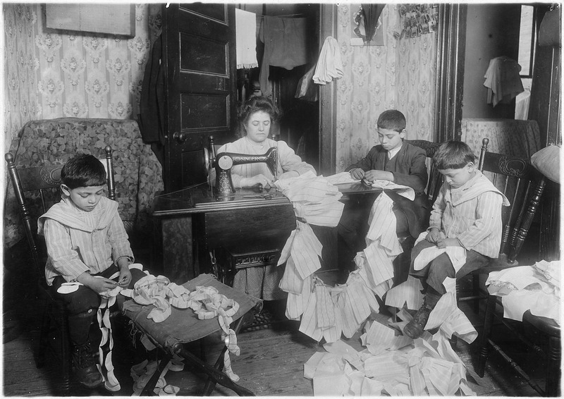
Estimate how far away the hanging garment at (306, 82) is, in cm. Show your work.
Endpoints: (314, 64), (313, 100)
Physical size ≈ 33.9 cm
Size in pixels = sqrt((314 - 313)^2 + (100 - 64)^2) = 36 px
Focal length ≈ 480 px
Depth = focal length * physical size / size in pixels = 480 * 33.9 / 36 = 452.0 cm
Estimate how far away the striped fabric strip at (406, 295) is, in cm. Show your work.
Endpoints: (385, 295), (423, 295)
Physical size ≈ 21.1 cm
Size in pixels = 423 - 385 = 38 px
Depth = focal length * physical size / size in pixels = 480 * 21.1 / 38 = 266.5 cm
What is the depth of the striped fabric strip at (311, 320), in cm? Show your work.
Endpoints: (311, 295), (319, 341)
Physical size ≈ 25.6 cm
Size in pixels = sqrt((319 - 311)^2 + (341 - 295)^2) = 47 px
Depth = focal length * physical size / size in pixels = 480 * 25.6 / 47 = 261.4 cm
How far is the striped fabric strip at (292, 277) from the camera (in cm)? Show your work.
Endpoints: (290, 257), (290, 293)
Physical size ≈ 19.3 cm
Size in pixels = 293 - 257 = 36 px
Depth = focal length * physical size / size in pixels = 480 * 19.3 / 36 = 257.3 cm
